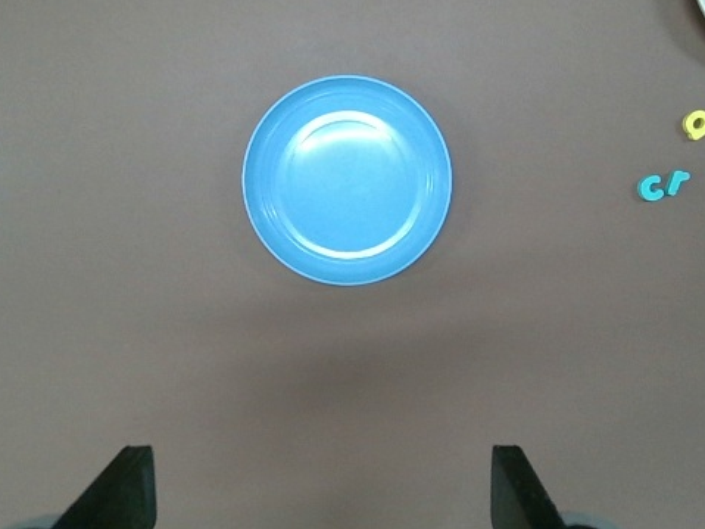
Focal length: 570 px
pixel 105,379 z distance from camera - 59.8 cm
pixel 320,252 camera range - 56.5 cm
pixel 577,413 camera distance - 60.2 cm
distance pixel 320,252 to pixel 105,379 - 26.2 cm
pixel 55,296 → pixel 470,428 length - 44.9 cm
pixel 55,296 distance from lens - 58.3 cm
